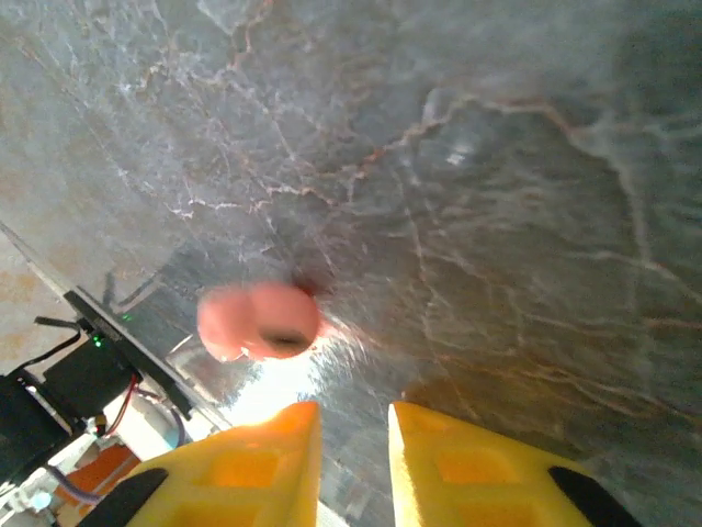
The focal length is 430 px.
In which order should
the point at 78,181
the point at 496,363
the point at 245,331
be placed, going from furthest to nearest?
the point at 78,181
the point at 245,331
the point at 496,363

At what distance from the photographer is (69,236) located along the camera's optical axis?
0.245 metres

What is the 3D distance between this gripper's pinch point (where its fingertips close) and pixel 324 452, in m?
0.082

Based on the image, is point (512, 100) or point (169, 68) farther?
point (169, 68)

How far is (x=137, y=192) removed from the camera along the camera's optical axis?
0.119 m

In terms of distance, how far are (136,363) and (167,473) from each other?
0.371 m

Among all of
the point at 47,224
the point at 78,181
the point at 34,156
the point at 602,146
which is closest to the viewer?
the point at 602,146

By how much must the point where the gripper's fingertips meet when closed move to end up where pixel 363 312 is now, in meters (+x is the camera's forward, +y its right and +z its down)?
(-0.016, 0.001, -0.026)

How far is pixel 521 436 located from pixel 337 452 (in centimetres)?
9.7

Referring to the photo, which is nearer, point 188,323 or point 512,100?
point 512,100

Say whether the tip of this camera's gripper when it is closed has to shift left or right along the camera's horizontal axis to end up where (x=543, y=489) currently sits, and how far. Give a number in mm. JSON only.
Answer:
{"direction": "right", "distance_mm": 26}

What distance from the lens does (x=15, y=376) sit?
36.8 cm

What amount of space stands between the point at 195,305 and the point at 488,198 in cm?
12.9

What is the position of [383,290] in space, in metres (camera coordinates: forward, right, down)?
(0.069, 0.004, 0.005)

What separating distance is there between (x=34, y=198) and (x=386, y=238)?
0.264m

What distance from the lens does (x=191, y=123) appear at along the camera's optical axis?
0.076 meters

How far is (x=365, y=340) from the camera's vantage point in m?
0.084

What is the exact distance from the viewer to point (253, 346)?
0.088m

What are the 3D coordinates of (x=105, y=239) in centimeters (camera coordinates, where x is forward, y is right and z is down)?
(18.5, -10.8, -0.9)

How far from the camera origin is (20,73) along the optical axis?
120 millimetres

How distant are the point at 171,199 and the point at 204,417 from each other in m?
0.327

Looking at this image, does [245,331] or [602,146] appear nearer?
[602,146]

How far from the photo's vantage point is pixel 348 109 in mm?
50

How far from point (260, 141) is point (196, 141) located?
20 millimetres

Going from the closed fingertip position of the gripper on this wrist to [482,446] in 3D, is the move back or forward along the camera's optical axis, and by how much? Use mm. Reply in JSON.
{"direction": "back", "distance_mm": 22}

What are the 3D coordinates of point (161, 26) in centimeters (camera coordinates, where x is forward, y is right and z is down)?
(6.4, -2.9, -3.5)

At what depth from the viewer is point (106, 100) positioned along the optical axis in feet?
0.307
